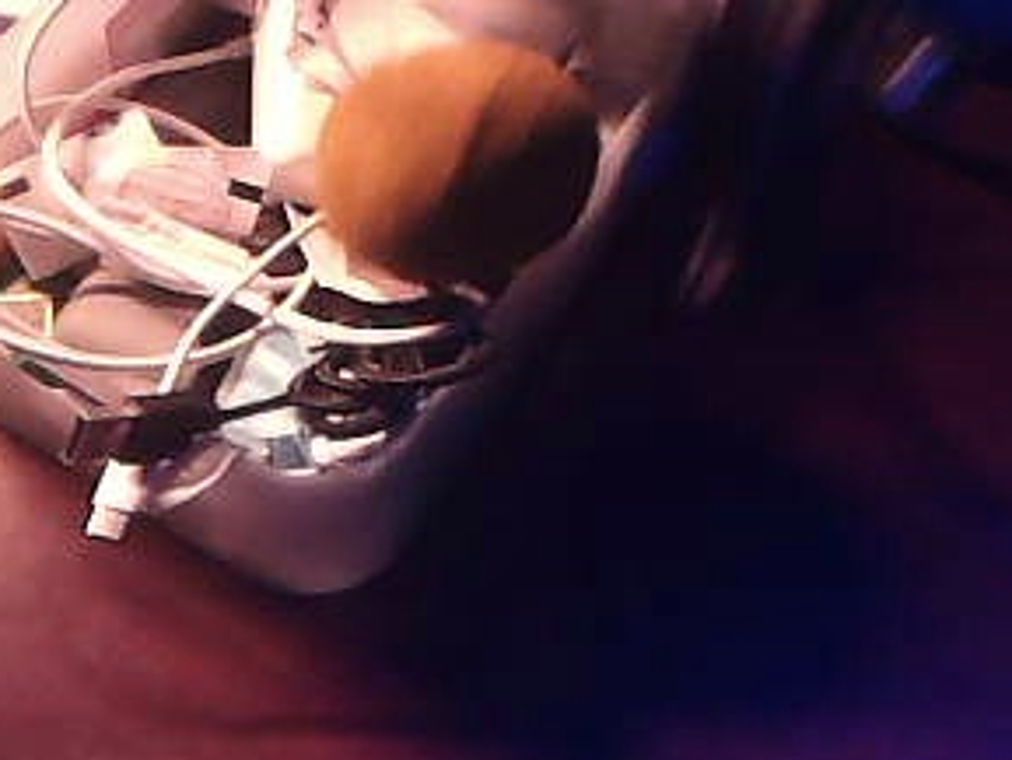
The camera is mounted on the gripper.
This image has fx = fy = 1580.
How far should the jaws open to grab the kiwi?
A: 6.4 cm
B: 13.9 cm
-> A
